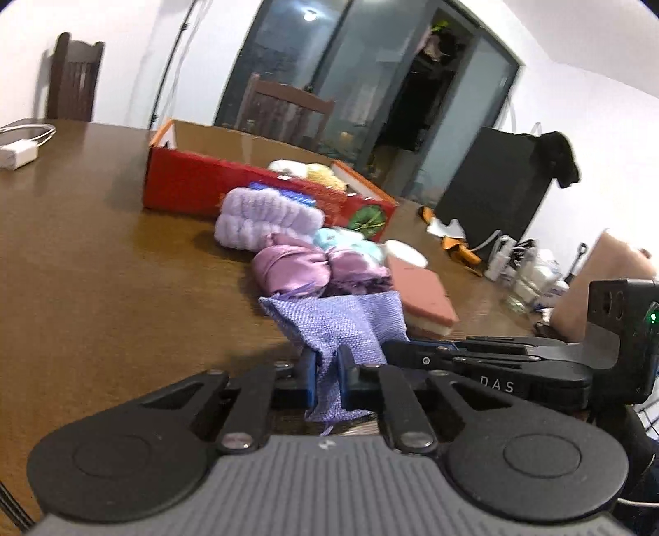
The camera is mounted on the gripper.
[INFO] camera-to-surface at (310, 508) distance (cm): 4.1
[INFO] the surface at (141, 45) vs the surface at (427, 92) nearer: surface at (141, 45)
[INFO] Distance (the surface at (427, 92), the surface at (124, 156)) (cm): 270.2
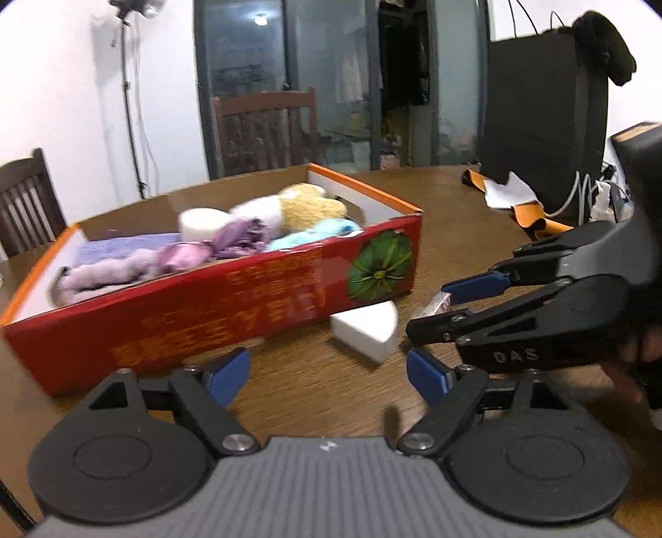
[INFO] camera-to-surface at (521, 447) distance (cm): 5.0
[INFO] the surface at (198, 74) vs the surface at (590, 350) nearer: surface at (590, 350)
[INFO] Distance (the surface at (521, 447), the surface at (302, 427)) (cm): 12.6
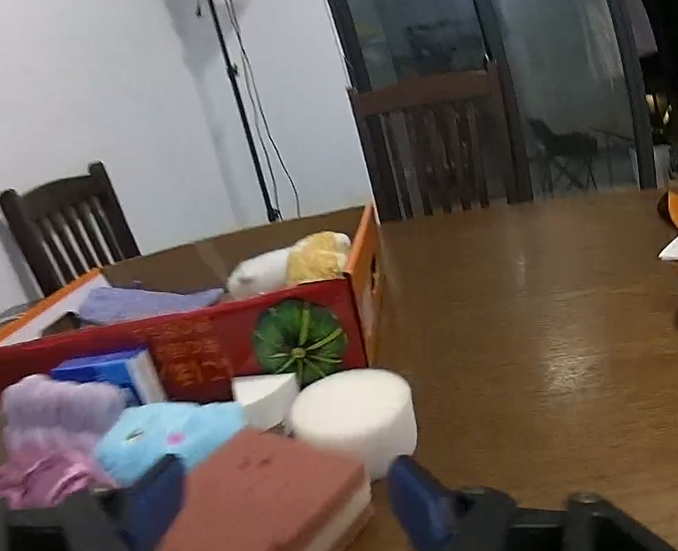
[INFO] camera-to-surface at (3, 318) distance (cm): 81.6
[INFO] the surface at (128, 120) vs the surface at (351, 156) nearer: surface at (128, 120)
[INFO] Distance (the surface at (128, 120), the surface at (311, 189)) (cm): 80.2
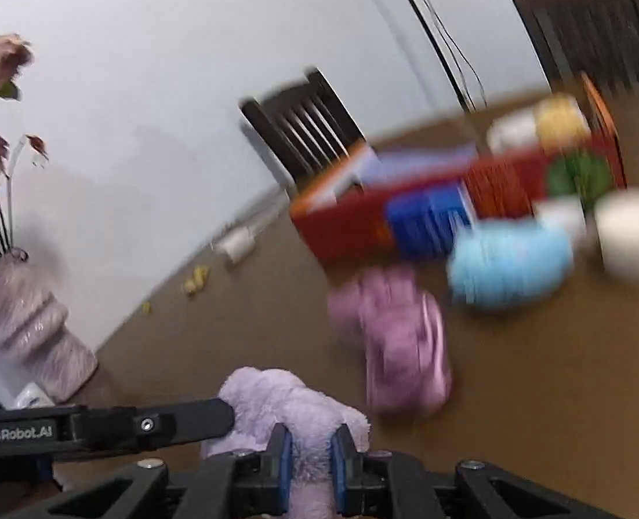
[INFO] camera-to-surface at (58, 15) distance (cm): 71.1
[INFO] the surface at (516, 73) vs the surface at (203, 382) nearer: surface at (203, 382)
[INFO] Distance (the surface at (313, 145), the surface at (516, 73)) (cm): 118.0
